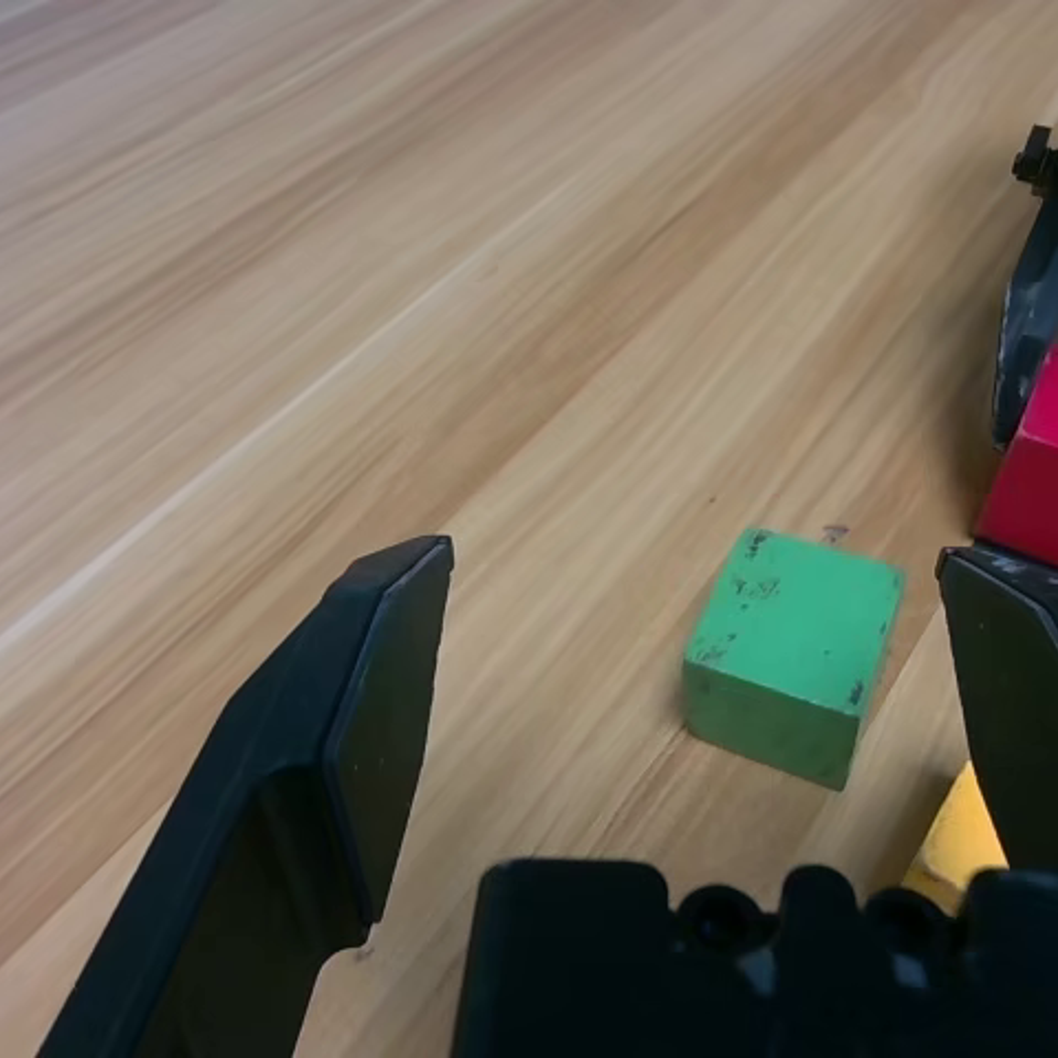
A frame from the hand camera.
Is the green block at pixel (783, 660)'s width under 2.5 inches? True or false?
true
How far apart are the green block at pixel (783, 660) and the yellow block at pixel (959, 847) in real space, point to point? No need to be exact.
5 centimetres
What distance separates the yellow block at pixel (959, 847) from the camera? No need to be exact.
16 centimetres
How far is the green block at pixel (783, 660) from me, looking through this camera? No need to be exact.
19 centimetres
